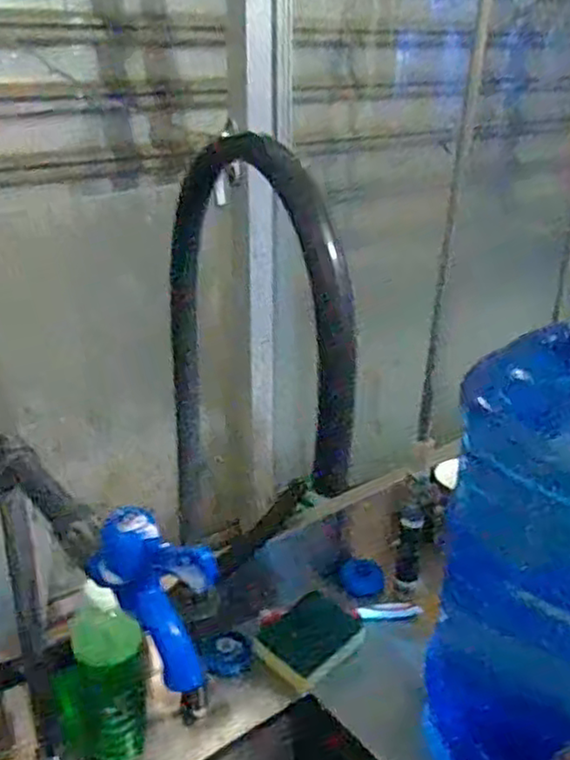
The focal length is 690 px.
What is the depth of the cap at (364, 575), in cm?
81.7
